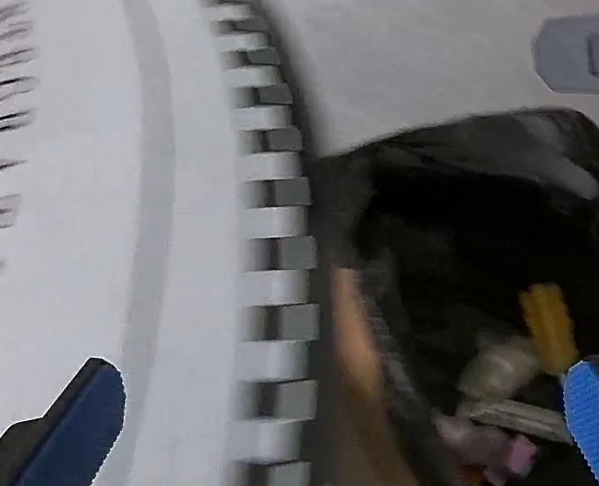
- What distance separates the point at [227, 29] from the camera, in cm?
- 24.0 cm
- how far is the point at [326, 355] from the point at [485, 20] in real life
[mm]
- 999 mm
